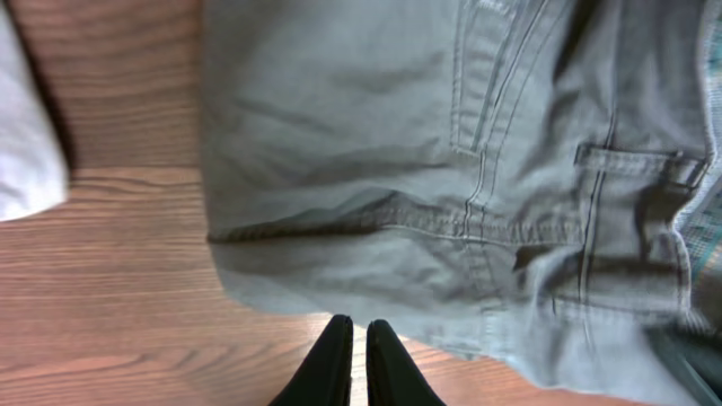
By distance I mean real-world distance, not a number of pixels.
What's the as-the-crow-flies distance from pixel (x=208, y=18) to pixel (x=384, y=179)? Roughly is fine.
approximately 128 mm
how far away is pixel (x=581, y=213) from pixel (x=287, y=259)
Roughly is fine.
approximately 207 mm
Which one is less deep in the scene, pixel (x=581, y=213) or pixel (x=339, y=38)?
pixel (x=339, y=38)
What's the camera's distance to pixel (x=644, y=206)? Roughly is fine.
approximately 254 mm
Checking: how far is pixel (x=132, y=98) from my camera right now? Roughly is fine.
approximately 198 mm
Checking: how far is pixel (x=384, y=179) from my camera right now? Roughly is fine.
approximately 228 mm
